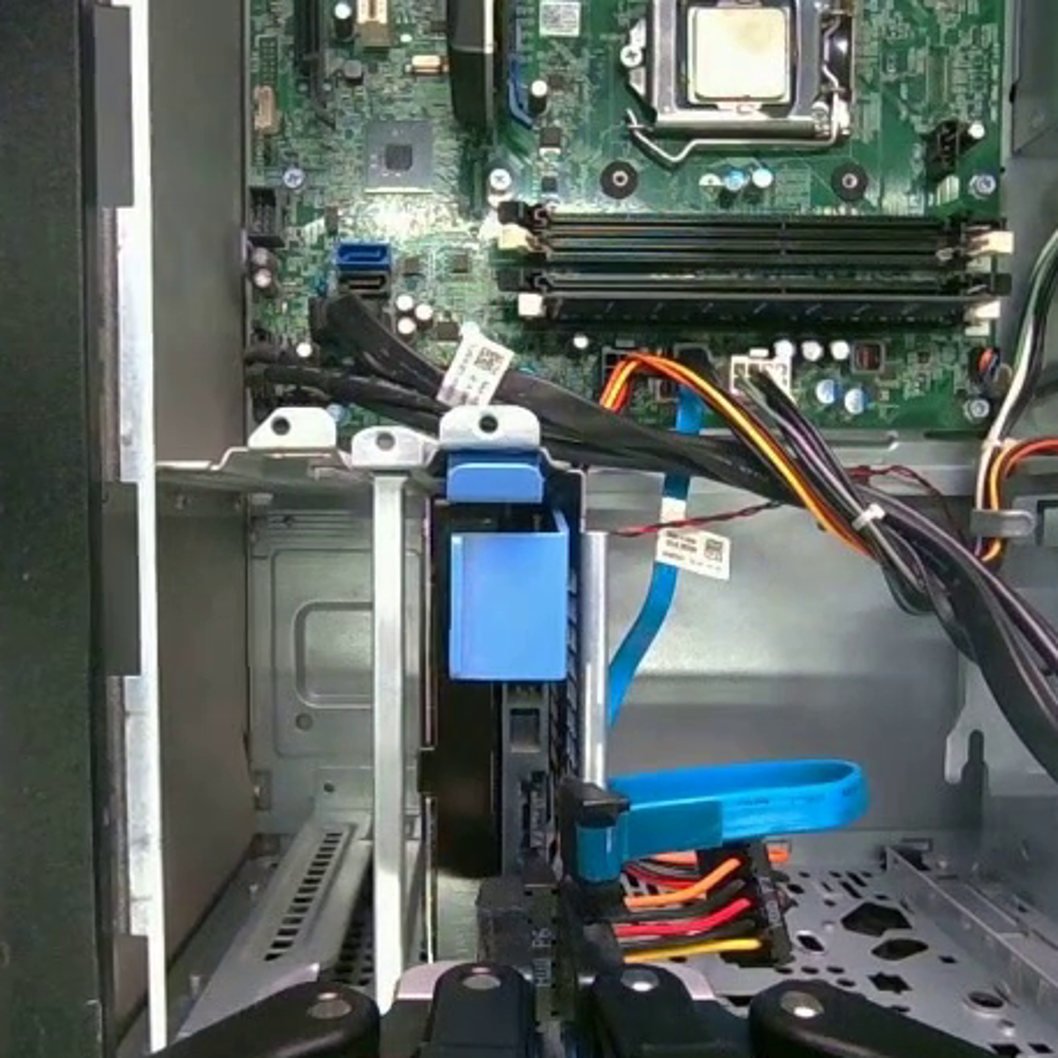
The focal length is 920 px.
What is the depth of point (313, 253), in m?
0.297
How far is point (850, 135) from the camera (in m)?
0.297
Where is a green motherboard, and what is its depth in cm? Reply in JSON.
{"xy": [359, 149], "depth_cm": 29.6}
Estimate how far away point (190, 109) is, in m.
0.241
